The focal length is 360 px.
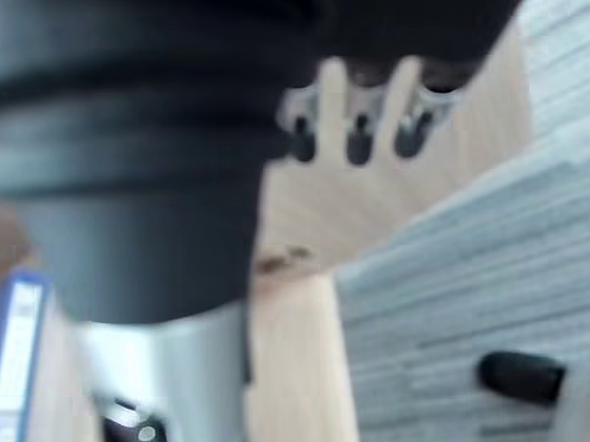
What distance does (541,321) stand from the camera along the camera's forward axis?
1.664 feet

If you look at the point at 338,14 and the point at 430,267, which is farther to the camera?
the point at 430,267

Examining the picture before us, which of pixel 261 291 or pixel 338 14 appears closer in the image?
pixel 338 14

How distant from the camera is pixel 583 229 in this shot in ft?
1.677

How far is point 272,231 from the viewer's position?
1.810ft

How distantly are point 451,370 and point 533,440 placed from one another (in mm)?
136

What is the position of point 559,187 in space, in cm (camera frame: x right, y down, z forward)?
(41.5, -5.4, 54.9)

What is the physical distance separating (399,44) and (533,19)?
0.794 metres

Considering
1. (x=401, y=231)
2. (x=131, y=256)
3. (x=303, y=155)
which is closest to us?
(x=131, y=256)

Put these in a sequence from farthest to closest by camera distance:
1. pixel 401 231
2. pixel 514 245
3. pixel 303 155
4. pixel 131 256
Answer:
pixel 401 231
pixel 514 245
pixel 303 155
pixel 131 256

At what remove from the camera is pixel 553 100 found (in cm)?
59.7

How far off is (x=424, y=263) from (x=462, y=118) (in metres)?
0.276

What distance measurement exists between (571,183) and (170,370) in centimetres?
65.5

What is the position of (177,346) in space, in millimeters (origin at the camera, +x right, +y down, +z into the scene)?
(-24, 25, 73)

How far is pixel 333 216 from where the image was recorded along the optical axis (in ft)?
1.851

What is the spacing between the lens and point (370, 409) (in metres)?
0.621

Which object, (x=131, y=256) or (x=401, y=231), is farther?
(x=401, y=231)

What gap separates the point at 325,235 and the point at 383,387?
0.293m

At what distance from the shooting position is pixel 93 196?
54 mm

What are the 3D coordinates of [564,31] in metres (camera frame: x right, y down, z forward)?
(0.472, -0.333, 0.622)

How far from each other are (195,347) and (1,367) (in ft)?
1.380

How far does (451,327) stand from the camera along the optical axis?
58.3cm

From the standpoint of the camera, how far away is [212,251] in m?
0.065
